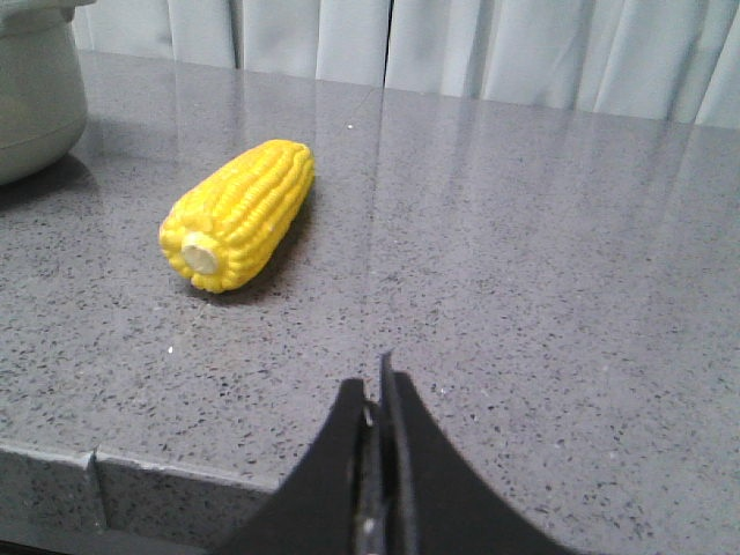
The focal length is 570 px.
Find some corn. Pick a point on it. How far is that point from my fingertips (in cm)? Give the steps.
Where the fingertips would meet: at (380, 420), depth ≈ 11.7 cm
Corn: at (224, 228), depth ≈ 26.0 cm
Ahead = object depth - fingertip depth = 26.0 - 11.7 = 14.3 cm
Right of the fingertips ≈ -6.8 cm
Down from the fingertips ≈ -4.8 cm
Total distance = √(ahead² + right² + down²) = √(14.3² + (-6.8)² + (-4.8)²) = 16.5 cm
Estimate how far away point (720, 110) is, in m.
0.687
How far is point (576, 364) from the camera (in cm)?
25.7
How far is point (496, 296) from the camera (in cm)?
30.3
